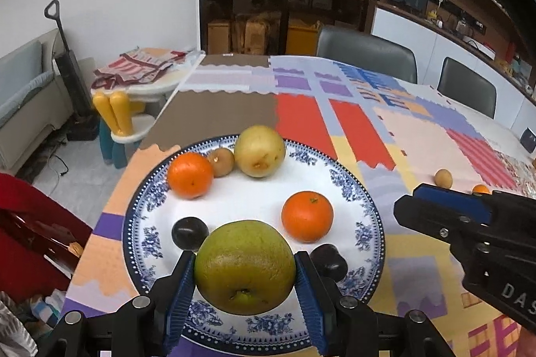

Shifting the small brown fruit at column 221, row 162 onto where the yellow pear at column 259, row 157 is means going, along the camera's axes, 35 millimeters to the right, 2 millimeters up and 14 millimeters back.
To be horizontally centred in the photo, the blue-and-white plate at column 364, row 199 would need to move left.
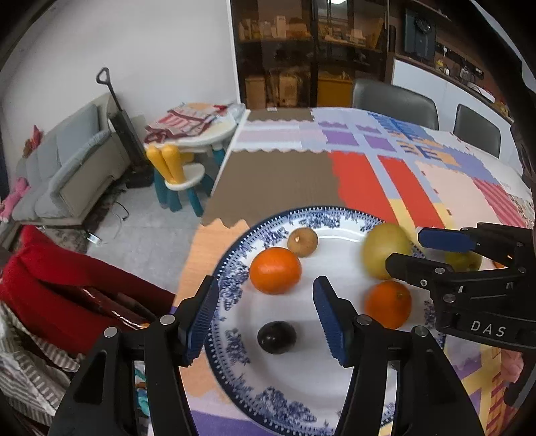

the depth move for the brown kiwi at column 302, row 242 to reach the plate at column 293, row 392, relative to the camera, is closer
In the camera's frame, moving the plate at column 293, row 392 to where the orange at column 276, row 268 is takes 12 millimeters to the left, 88 millimeters up and 32 millimeters forward.
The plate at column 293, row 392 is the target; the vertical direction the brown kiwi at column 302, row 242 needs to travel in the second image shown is down.
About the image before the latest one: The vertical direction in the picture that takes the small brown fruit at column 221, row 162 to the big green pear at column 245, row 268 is down.
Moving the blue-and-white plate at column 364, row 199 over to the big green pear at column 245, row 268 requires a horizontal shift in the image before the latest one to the left.
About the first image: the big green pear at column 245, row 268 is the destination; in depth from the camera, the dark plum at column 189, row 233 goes closer
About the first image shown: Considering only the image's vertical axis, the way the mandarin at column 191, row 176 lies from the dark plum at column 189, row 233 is up.
